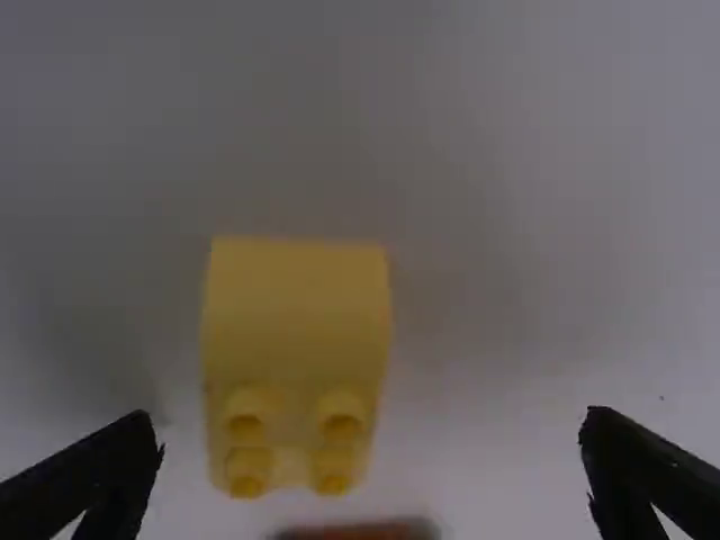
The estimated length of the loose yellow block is fifty millimetres.
